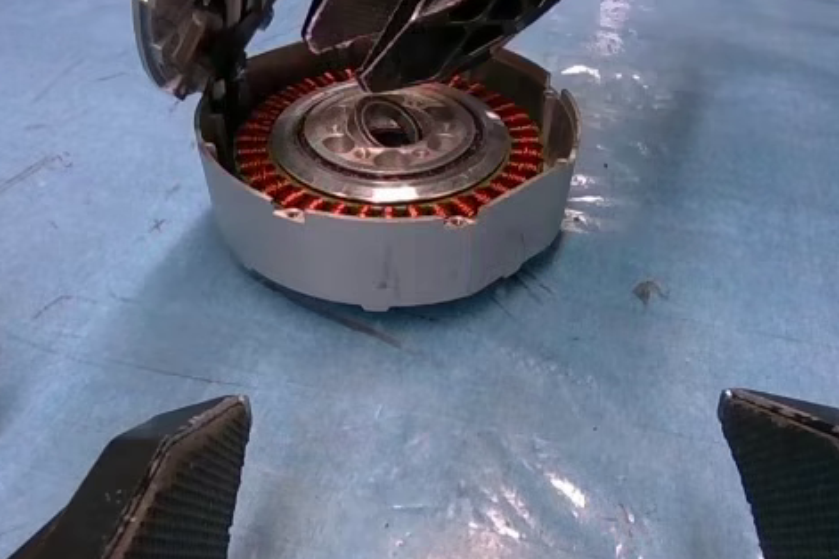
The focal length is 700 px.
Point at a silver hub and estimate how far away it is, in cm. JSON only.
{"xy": [419, 143], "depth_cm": 17.0}
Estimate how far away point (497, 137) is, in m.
0.17
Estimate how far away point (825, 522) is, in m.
0.08
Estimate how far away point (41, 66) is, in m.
0.25
